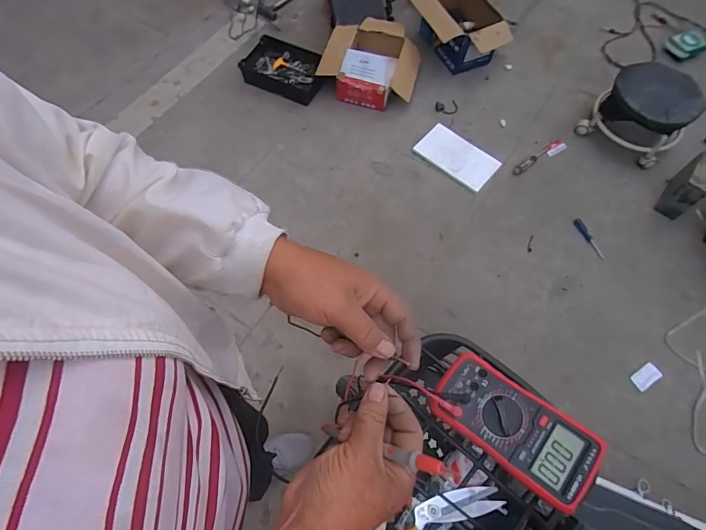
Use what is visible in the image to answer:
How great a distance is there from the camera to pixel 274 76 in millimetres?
1787

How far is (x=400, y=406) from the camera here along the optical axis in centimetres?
33.4

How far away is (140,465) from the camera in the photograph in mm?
200

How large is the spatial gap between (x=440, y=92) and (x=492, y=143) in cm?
33.5

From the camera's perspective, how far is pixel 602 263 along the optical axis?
149.0cm

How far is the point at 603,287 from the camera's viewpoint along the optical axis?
57.18 inches

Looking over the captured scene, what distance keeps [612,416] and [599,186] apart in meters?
0.877

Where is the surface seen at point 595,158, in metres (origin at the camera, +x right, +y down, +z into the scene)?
(0.990, -0.435, 1.699)

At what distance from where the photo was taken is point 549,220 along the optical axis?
1.553 m

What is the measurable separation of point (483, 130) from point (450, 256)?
0.625 meters

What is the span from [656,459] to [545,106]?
1375mm

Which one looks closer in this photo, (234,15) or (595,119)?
(595,119)

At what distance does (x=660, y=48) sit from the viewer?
204.5 centimetres

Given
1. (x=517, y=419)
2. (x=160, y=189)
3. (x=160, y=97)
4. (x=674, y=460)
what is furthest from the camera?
(x=160, y=97)

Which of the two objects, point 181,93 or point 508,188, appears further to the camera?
point 181,93

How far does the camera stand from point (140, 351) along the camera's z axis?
21.9 cm

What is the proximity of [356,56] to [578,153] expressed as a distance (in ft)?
3.227

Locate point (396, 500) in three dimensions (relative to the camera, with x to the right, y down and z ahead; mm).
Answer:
(31, 167, 296)

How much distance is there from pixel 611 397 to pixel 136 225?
55.97 inches

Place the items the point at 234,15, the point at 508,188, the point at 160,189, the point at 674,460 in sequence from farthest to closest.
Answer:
the point at 234,15 > the point at 508,188 > the point at 674,460 > the point at 160,189

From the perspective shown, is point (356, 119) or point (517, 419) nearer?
point (517, 419)

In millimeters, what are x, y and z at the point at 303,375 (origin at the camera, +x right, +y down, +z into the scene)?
(-154, 341, 1291)

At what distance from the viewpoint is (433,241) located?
4.844 ft
